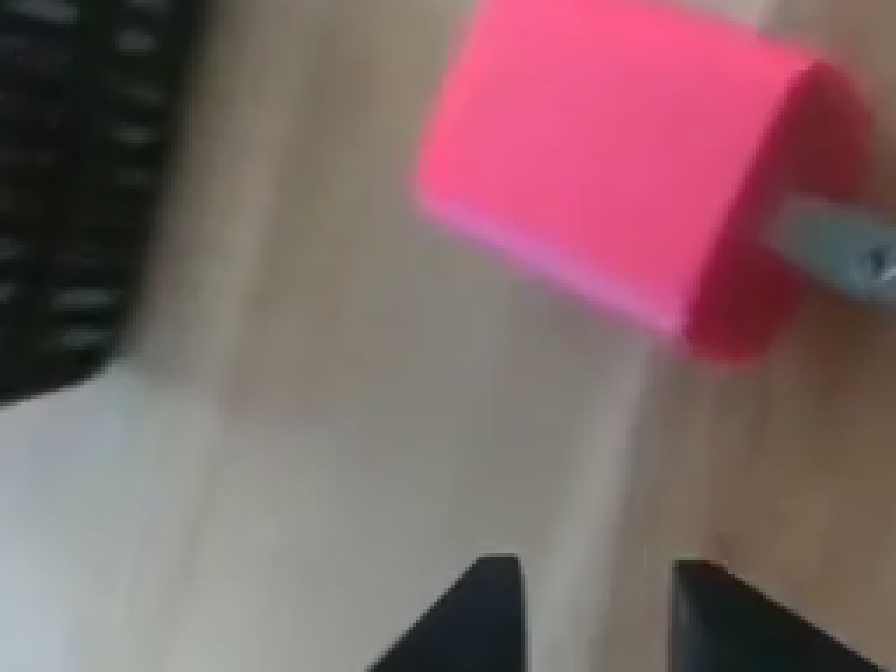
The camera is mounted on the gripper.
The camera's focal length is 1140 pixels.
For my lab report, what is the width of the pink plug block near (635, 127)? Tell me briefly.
roughly 1.6in
